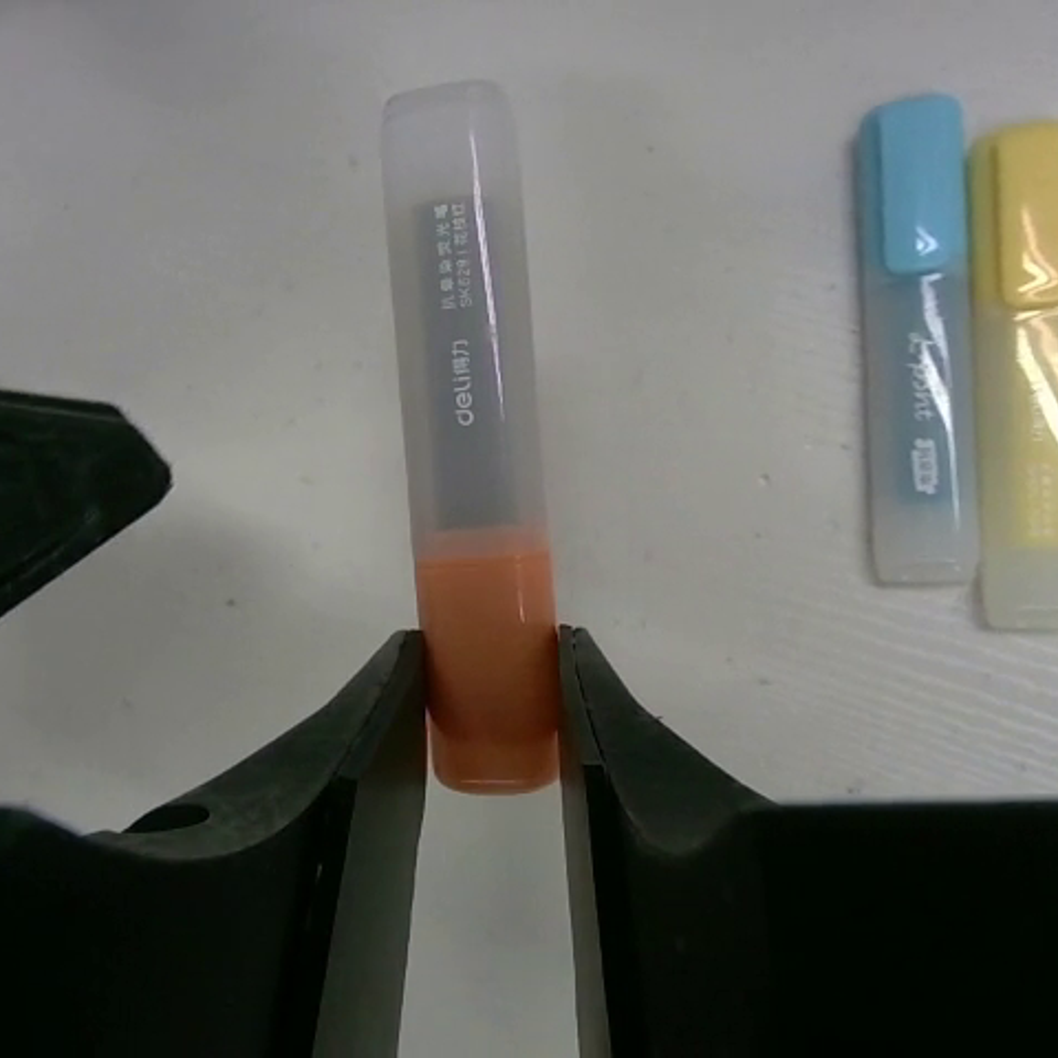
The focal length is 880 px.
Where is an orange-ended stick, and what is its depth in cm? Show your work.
Position in the image: (446, 144)
Edges: (444, 86), (501, 792)
Apparent span = √((501 - 444)² + (792 - 86)²) = 708 px
Real span ≈ 11.6 cm
Distance from the camera = focal length · real span / apparent span = 880 · 11.6 / 708 = 14.4 cm
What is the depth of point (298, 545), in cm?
27.5
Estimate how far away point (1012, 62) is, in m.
0.210
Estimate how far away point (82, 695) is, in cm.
30.3
